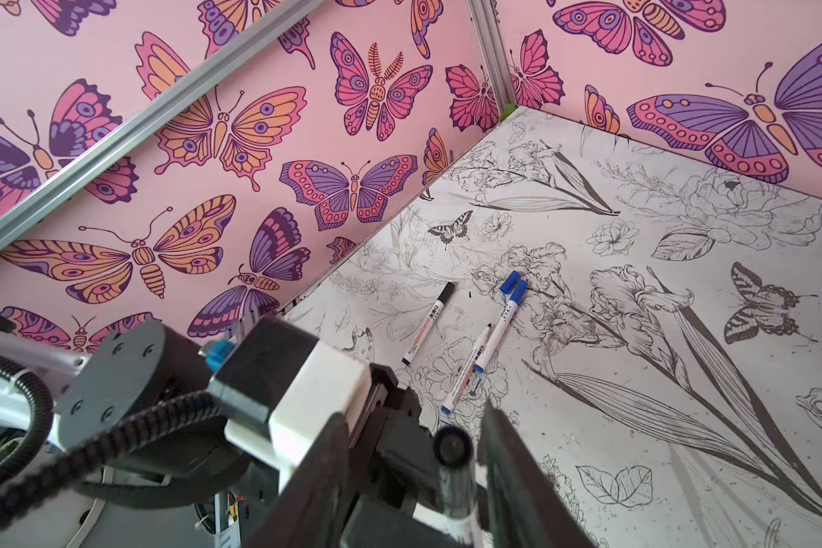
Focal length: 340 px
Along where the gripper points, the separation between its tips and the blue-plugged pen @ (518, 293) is 0.339 m.
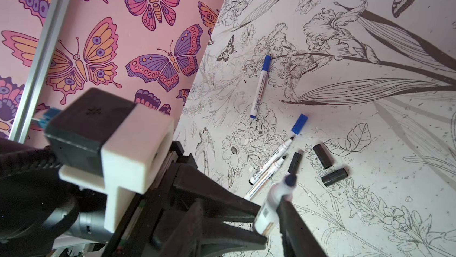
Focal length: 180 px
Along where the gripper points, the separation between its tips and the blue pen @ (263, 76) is 0.334 m.
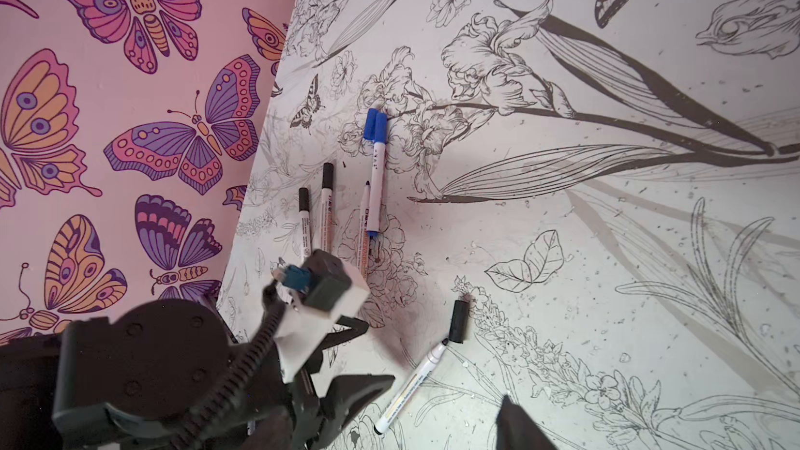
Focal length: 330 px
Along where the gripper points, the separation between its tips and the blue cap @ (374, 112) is 0.356 m.
